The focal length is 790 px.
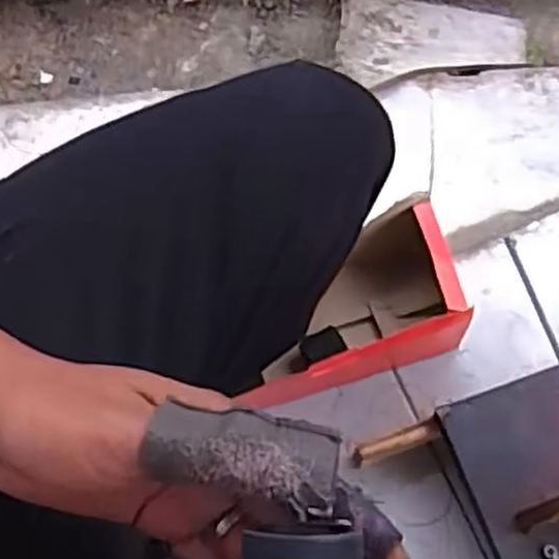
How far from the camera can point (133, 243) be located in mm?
510

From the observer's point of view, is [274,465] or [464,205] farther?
[464,205]

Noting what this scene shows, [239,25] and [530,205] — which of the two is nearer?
[530,205]

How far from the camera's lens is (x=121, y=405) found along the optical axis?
310 mm

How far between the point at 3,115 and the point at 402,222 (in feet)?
1.54

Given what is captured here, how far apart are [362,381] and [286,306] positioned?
27.9 centimetres

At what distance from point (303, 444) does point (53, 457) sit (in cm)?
9.8

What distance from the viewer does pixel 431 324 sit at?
2.229 feet

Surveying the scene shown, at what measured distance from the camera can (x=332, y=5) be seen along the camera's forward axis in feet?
3.25

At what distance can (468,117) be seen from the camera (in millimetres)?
876

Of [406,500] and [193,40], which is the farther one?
[193,40]

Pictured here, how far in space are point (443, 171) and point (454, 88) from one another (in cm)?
11.3

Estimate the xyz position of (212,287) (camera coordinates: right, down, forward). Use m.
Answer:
(-0.044, 0.005, 0.519)

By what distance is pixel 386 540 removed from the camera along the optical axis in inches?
12.03

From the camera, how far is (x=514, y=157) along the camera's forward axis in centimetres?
86.2

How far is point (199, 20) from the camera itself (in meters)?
0.98

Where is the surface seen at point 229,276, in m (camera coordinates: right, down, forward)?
(-0.032, -0.002, 0.521)

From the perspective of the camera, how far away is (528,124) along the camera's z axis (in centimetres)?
87.8

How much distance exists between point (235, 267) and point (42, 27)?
598 millimetres

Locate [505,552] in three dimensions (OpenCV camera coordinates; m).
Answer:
(0.186, 0.224, 0.651)

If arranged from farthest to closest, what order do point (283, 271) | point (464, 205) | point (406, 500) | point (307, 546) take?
point (464, 205) > point (406, 500) > point (283, 271) > point (307, 546)

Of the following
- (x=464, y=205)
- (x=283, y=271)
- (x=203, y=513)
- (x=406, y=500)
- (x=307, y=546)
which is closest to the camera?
(x=307, y=546)

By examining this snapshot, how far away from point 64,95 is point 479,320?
535 mm
